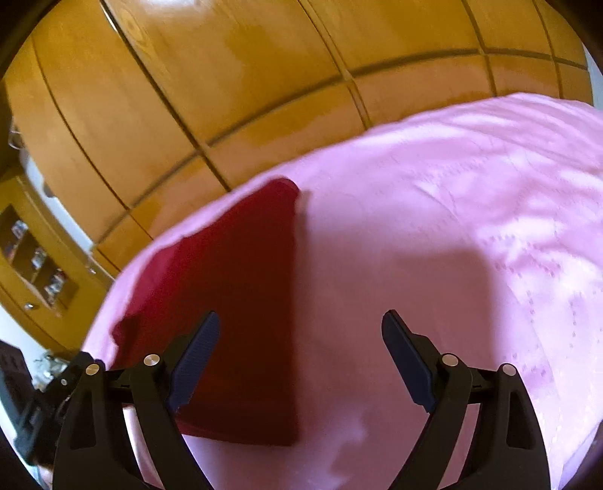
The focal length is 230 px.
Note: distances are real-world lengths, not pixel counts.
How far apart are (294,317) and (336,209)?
6.08 inches

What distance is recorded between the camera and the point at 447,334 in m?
0.135

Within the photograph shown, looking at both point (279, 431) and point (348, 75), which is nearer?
point (279, 431)

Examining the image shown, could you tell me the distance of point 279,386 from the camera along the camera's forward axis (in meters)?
0.165

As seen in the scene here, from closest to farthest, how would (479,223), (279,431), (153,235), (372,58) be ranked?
1. (279,431)
2. (479,223)
3. (372,58)
4. (153,235)

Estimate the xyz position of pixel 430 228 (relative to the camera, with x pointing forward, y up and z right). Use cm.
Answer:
(20.7, 2.1, 13.1)

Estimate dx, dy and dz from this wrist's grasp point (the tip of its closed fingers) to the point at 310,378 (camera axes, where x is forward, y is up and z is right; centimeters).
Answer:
(3.5, -6.6, 0.7)

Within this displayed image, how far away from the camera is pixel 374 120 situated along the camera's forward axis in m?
0.438

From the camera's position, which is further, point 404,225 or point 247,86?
point 247,86

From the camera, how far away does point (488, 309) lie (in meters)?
0.128

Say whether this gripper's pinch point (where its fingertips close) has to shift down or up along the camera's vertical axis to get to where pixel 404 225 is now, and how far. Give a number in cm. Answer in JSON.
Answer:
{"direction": "up", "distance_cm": 6.1}

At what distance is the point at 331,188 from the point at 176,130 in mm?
424

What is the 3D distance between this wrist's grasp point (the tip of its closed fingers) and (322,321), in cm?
7.6

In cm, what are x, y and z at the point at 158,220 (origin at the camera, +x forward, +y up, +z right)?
(65.8, 9.6, -46.8)

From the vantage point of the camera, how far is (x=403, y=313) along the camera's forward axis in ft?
0.544

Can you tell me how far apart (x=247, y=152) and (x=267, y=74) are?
0.645 feet

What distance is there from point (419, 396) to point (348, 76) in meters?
0.516

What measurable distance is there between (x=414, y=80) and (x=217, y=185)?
1.814ft

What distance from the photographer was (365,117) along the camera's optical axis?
0.438 metres

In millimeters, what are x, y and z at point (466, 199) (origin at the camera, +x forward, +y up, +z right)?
(208, 57, 188)

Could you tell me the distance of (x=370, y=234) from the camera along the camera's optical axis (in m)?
0.241

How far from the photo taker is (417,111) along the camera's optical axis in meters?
0.405

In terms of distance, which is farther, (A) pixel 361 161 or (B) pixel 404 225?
(A) pixel 361 161

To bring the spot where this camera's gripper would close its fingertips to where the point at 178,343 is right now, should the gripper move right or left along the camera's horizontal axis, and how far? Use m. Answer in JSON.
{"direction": "left", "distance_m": 0.053}

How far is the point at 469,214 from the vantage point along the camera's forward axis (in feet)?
0.634

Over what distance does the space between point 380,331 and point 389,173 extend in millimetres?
224

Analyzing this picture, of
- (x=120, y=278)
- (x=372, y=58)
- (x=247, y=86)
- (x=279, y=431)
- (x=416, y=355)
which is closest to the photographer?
(x=416, y=355)
